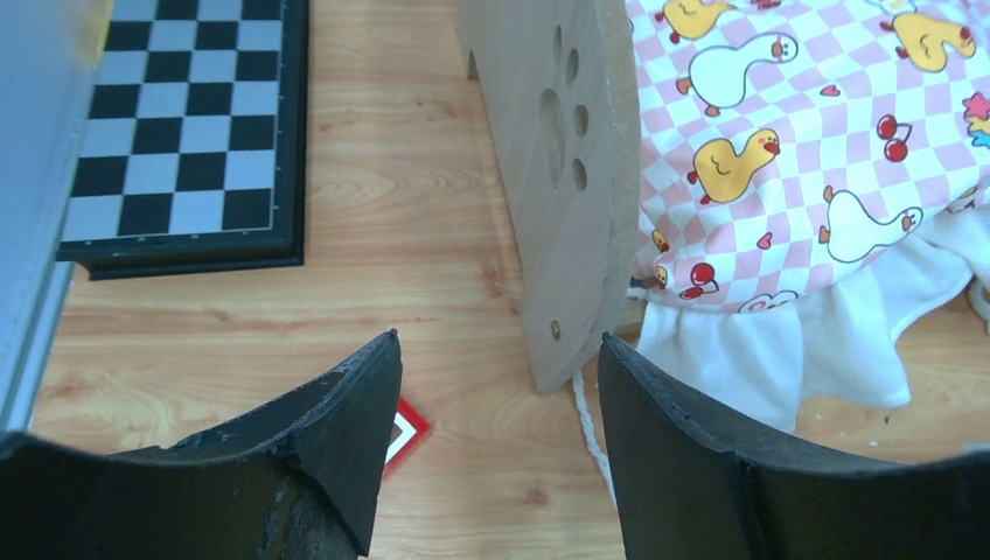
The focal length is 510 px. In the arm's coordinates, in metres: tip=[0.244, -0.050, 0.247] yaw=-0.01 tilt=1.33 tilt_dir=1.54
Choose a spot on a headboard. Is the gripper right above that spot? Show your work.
Headboard: pixel (560, 175)
Spot straight below the gripper: (470, 447)
Offset right in the image ≈ 0.035 m
Offset up in the image ≈ 0.111 m
Image right, in the arm's axes = (cos(yaw), sin(yaw)) = (cos(-0.01), sin(-0.01)) = (1.000, -0.010)
Image up, in the arm's axes = (-sin(yaw), cos(yaw)) = (0.010, 1.000)
Move = offset right × image right + offset up × image up = 0.035 × (1.000, -0.010) + 0.111 × (0.010, 1.000) = (0.036, 0.111) m
Goal = tip + move = (0.244, -0.050) + (0.036, 0.111) = (0.280, 0.061) m
Distance to move = √(0.036² + 0.111²) = 0.117 m
Lined up (within 0.02 m)? 0.117 ≥ 0.02, so no
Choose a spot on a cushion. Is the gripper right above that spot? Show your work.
Cushion: pixel (794, 140)
Spot straight below the gripper: (470, 447)
Offset right in the image ≈ 0.154 m
Offset up in the image ≈ 0.130 m
Image right, in the arm's axes = (cos(yaw), sin(yaw)) = (cos(-0.01), sin(-0.01)) = (1.000, -0.010)
Image up, in the arm's axes = (-sin(yaw), cos(yaw)) = (0.010, 1.000)
Move = offset right × image right + offset up × image up = 0.154 × (1.000, -0.010) + 0.130 × (0.010, 1.000) = (0.155, 0.128) m
Goal = tip + move = (0.244, -0.050) + (0.155, 0.128) = (0.399, 0.078) m
Distance to move = √(0.155² + 0.128²) = 0.201 m
Lined up (within 0.02 m)? 0.201 ≥ 0.02, so no
